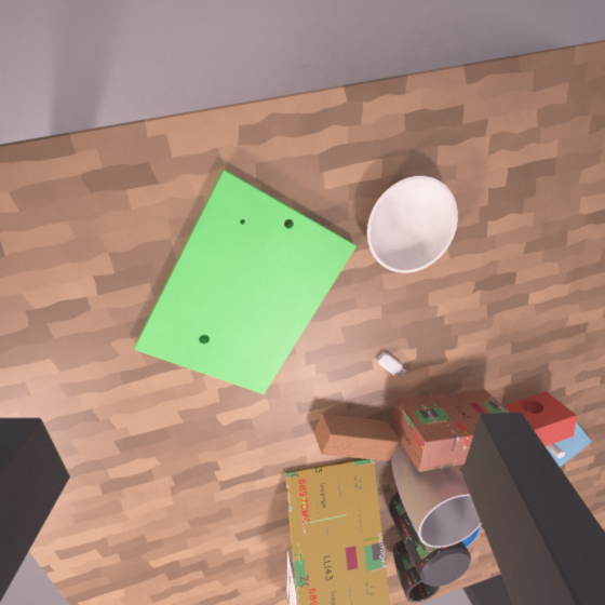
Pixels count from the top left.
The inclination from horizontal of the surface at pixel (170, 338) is 0°.
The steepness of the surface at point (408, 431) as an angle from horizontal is 90°.
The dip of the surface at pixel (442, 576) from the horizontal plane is 0°.
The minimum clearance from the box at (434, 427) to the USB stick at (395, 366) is 3.8 cm.
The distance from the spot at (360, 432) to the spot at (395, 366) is 9.4 cm.
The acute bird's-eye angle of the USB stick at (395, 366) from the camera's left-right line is 43°.
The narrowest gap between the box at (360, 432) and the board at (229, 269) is 9.1 cm.
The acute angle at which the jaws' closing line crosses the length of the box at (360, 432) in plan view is 20°.
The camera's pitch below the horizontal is 62°.
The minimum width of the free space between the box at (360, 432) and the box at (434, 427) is 0.8 cm.
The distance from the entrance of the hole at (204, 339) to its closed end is 1.2 cm.
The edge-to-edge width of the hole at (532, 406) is 2.7 cm.
